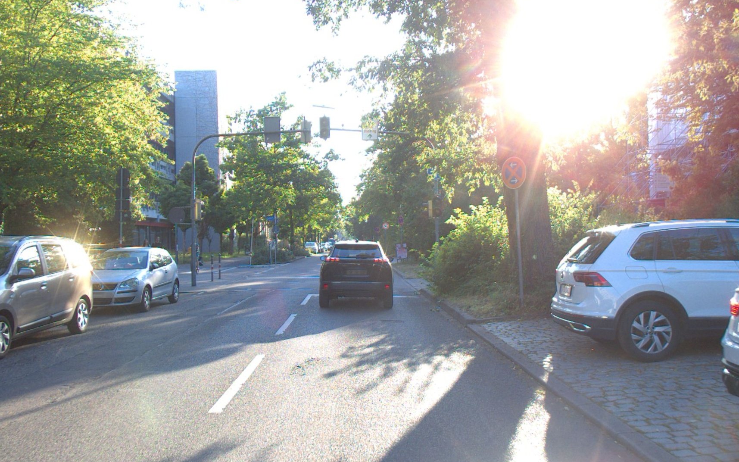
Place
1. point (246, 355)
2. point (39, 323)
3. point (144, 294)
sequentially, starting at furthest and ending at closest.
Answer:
point (144, 294)
point (39, 323)
point (246, 355)

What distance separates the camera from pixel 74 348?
427 inches

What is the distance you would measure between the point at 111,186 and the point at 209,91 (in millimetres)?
58105

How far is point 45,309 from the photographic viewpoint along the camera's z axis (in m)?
10.7

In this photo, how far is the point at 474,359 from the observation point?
9382 millimetres

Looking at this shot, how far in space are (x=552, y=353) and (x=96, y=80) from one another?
63.6 ft

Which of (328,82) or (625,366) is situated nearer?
(625,366)

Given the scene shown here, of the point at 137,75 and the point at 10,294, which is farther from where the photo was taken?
the point at 137,75

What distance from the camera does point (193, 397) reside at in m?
7.01

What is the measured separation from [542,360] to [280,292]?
1405 centimetres

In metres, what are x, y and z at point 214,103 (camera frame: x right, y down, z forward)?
(-17.52, -13.76, 78.60)

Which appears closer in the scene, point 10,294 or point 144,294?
point 10,294

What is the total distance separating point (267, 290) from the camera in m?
23.3

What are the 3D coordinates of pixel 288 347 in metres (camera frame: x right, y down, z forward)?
(-1.21, 1.66, 10.36)

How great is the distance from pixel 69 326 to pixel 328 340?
15.9 ft

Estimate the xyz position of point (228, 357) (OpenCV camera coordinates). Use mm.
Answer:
(-1928, 1655, 9500)

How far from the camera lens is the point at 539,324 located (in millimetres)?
12564

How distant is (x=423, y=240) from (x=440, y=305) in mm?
19478

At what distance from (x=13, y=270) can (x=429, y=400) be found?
21.8ft

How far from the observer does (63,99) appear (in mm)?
22080

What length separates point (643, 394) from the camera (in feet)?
22.8

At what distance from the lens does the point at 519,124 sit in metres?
13.6

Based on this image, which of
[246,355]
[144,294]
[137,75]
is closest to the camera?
[246,355]
